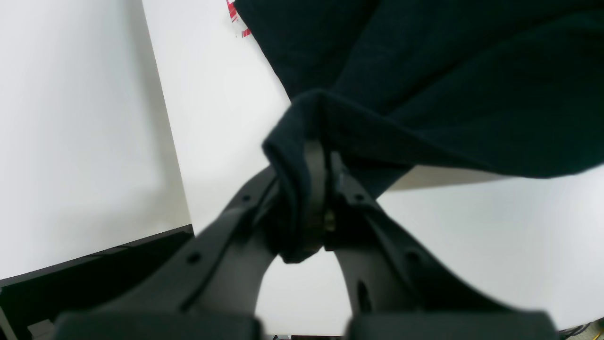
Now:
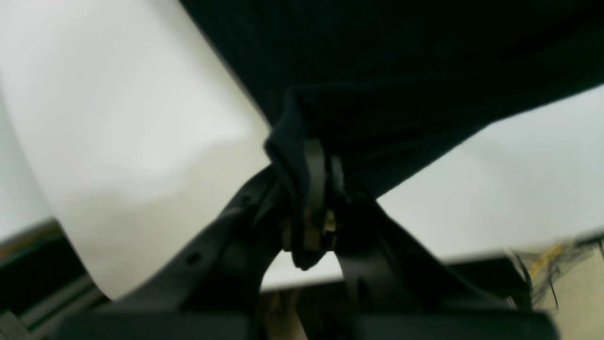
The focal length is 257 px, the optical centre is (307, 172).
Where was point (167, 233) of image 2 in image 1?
[287, 272]
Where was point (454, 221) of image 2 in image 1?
[580, 302]
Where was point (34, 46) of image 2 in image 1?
[221, 112]
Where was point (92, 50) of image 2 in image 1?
[269, 122]
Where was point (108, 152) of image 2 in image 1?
hidden
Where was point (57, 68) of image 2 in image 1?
[235, 130]
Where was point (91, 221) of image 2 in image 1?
hidden
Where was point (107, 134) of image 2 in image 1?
hidden
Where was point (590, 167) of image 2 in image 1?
out of view
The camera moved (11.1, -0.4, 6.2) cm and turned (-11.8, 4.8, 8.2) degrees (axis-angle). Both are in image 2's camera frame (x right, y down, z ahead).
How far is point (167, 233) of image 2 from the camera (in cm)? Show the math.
Same point in image 1: (287, 272)
Lens distortion: small
Without the rotation = (287, 272) rotated by (11.8, -4.8, -8.2) degrees = (277, 219)
Parallax in x = 277 - 167 = 110 px
Pixels from centre = 277 - 307 = -30 px
Depth = (focal length * move right - pixels from centre * move ahead) / parallax = (257 * 11.1 - (-30) * 6.2) / 110 = (2852.7 - (-186)) / 110 = 3038.7 / 110 = 27.6 cm
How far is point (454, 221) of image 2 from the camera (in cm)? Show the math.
Same point in image 1: (580, 302)
Lens distortion: too large to triangulate
Estimated depth ≈ 16.5 cm
